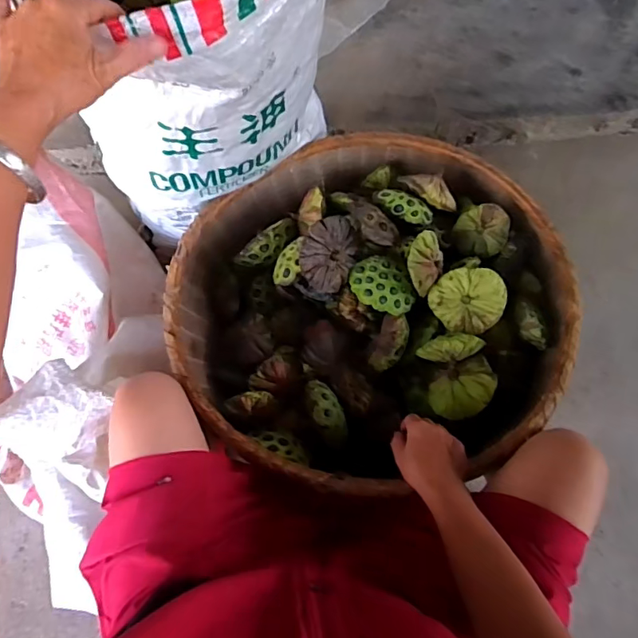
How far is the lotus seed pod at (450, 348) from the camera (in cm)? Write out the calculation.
Opposite edges: (415, 352), (485, 345)
Real span ≈ 10.7 cm
Apparent span = sqrt((485 - 415)^2 + (352 - 345)^2) = 70 px
Focal length ≈ 490 px
Depth = focal length * real span / apparent span = 490 * 10.7 / 70 = 74.9 cm
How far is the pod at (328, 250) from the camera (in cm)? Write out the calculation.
Opposite edges: (328, 216), (328, 295)
Real span ≈ 12.2 cm
Apparent span = 295 - 216 = 79 px
Depth = focal length * real span / apparent span = 490 * 12.2 / 79 = 75.7 cm
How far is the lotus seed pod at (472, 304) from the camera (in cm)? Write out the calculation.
Opposite edges: (427, 300), (507, 299)
Real span ≈ 12.3 cm
Apparent span = sqrt((507 - 427)^2 + (300 - 299)^2) = 80 px
Depth = focal length * real span / apparent span = 490 * 12.3 / 80 = 75.3 cm
